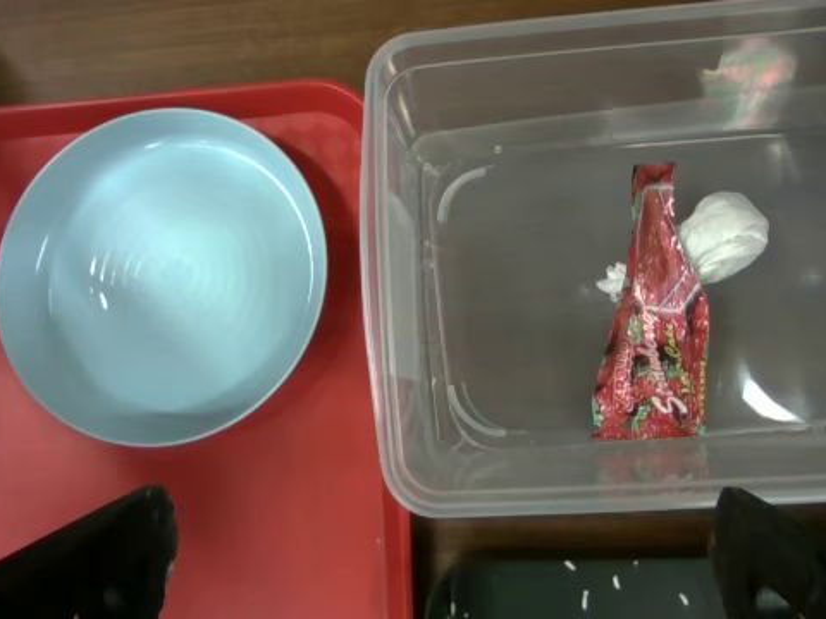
How far are the fingers' ends from the red tray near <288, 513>, in cm? Digits only. Answer: 22.8
How far are the fingers' ends from the pale blue bowl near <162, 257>, in cm? Digits only. Answer: 28.1
How far are the fingers' ends from the red wrapper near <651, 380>, in cm? Digits only. Answer: 20.2
How far are the fingers' ends from the white tissue near <725, 231>, in cm? Digits only. Answer: 23.2
